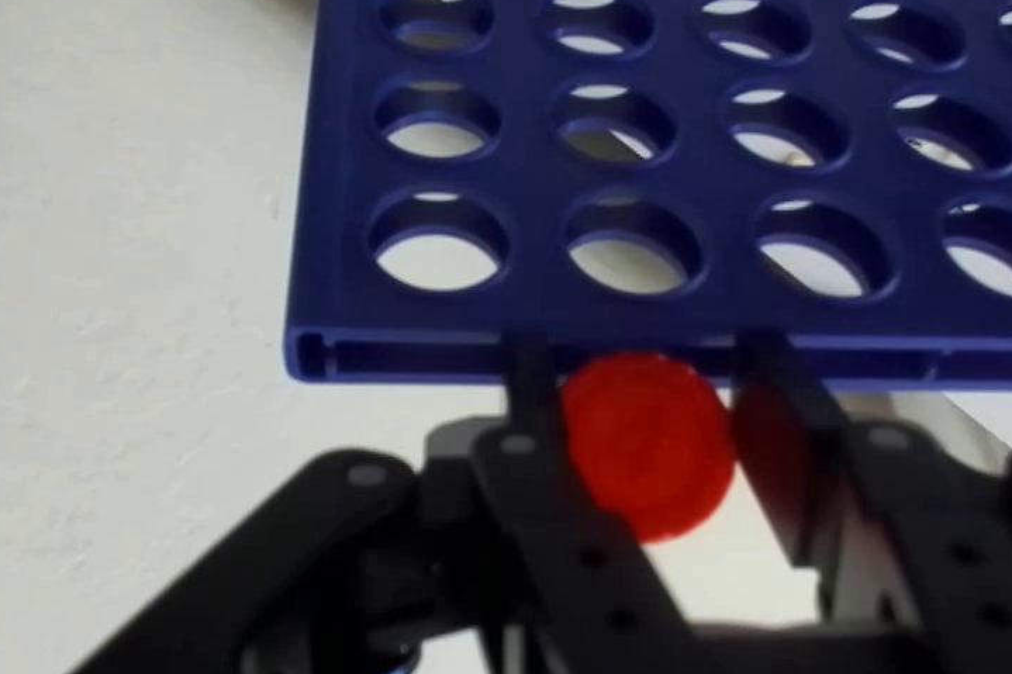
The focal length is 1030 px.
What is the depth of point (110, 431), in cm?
28.7
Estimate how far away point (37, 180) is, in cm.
29.5
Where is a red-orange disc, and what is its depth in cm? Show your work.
Pixel: (646, 418)
Endpoints: (635, 354), (666, 537)
Size in the image = sqrt((666 - 635)^2 + (537 - 354)^2) = 186 px
Actual size ≈ 3.0 cm
Depth = focal length * actual size / size in the image = 1030 * 3.0 / 186 = 16.6 cm
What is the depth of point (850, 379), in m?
0.177
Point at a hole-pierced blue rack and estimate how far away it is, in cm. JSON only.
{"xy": [840, 66], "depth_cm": 21.5}
